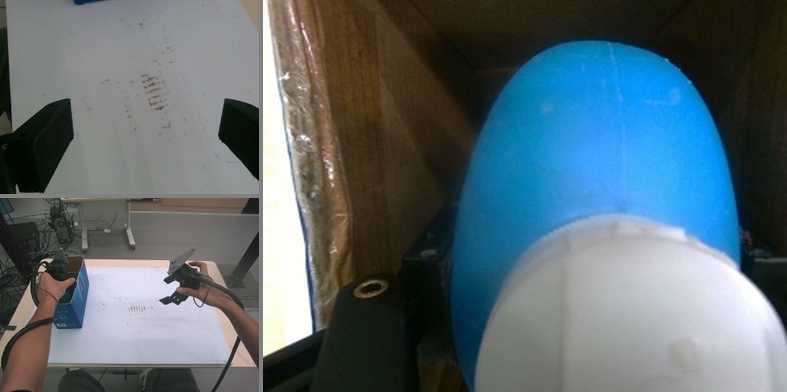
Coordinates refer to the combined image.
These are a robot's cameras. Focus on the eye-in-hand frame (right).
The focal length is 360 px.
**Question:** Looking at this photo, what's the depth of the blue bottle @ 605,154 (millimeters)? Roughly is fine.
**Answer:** 64

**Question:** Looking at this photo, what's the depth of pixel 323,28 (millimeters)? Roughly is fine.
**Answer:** 67

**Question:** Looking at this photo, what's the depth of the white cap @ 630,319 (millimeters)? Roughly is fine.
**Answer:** 51

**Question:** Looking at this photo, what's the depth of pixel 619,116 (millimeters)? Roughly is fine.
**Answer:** 66

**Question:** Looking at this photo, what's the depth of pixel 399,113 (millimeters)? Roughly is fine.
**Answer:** 91

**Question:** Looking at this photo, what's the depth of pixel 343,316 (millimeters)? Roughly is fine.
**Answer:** 66

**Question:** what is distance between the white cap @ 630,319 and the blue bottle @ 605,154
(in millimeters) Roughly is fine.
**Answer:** 29

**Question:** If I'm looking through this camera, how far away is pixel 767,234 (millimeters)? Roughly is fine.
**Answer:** 74

